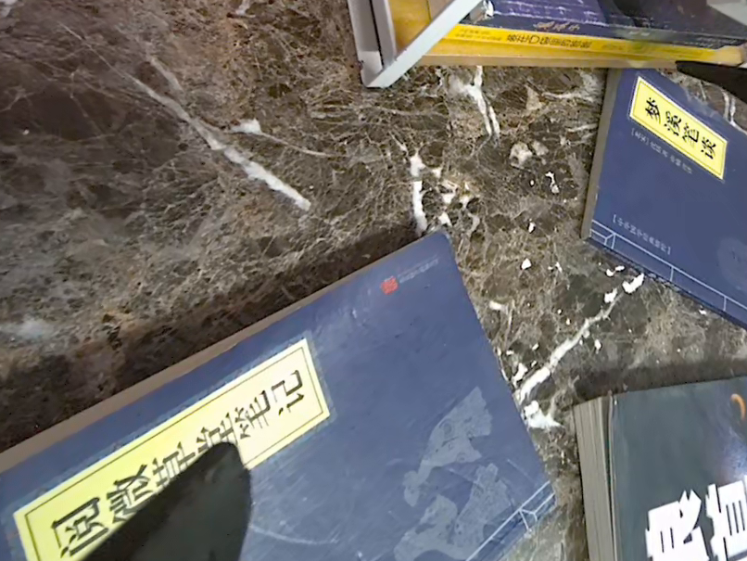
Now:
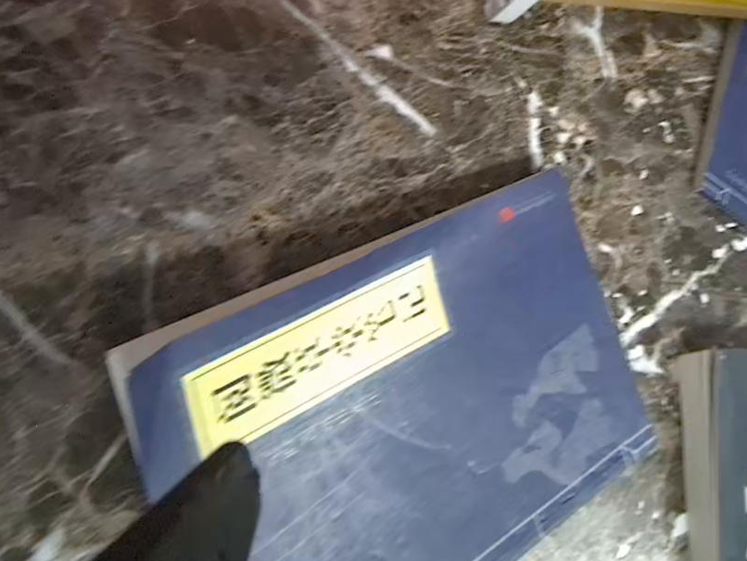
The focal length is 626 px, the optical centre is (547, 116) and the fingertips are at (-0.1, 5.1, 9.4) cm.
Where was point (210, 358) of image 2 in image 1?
[49, 485]
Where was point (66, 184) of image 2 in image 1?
out of view
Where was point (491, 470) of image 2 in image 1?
[382, 557]
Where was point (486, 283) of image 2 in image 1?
[370, 359]
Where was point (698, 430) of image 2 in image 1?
[596, 480]
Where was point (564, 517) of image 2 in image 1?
out of view
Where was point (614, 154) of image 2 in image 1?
[501, 209]
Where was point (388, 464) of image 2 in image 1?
out of view
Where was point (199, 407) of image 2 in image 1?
[36, 544]
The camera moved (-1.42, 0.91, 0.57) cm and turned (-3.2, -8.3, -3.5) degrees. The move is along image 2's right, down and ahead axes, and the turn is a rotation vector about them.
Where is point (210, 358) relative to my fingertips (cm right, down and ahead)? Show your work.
Same point in image 1: (49, 485)
Lens distortion: small
Without the rotation = (49, 485) rotated by (3.2, 8.3, 3.5) degrees = (176, 383)
Disparity in x = 176 - 210 = -34 px
Pixels from centre = 176 - 547 = -371 px
Depth = (focal length * move right - pixels from centre * move ahead) / disparity = (626 * (-1.42) - (-371) * 0.57) / (-34) = (-888.92 - (-211.47)) / (-34) = -677.45 / (-34) = 19.9 cm
Right of the camera ≈ -10.7 cm
Down from the camera ≈ 7.2 cm
From the fingertips = (right, down, depth) - fingertips = (-10.7, 7.2, 19.9) - (-0.1, 5.1, 9.4) = (-10.6, 2.1, 10.5) cm
Is that point where the fingertips would close? no
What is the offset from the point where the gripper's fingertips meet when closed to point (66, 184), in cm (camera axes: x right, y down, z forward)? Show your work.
Same point in image 1: out of view, so can't triangulate
Estimated depth ≈ 21.5 cm
Right of the camera ≈ -16.6 cm
Down from the camera ≈ 2.2 cm
From the fingertips = (right, down, depth) - fingertips = (-16.6, 2.2, 21.5) - (-0.1, 5.1, 9.4) = (-16.5, -2.9, 12.1) cm
Is that point where the fingertips would close? no
